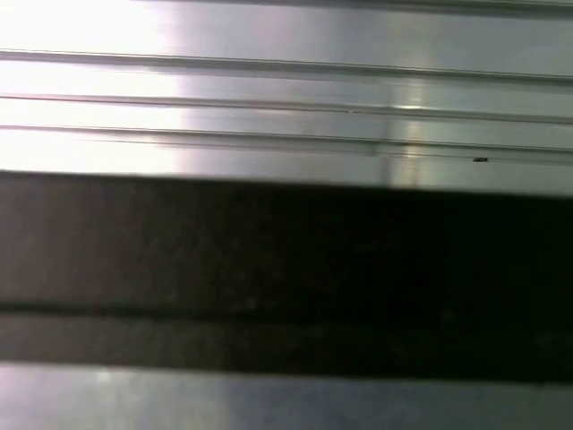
The spot at column 435, row 167 lies at roughly 20.5 centimeters from the camera.
Straight-line distance, the spot at column 475, row 41 to the spot at column 494, row 77: 2.3 centimeters.
Along the camera's viewing axis, the spot at column 513, row 68 is 19.9 centimeters out.
From the lens, the spot at column 475, row 41 is about 19.8 centimeters away.
The estimated depth of the spot at column 494, row 77 from the camera is 20.1 centimeters.
The spot at column 435, row 167 and the spot at column 320, row 73 sit about 8.5 centimeters from each other.
The spot at column 320, row 73 lies at roughly 20.0 centimeters from the camera.
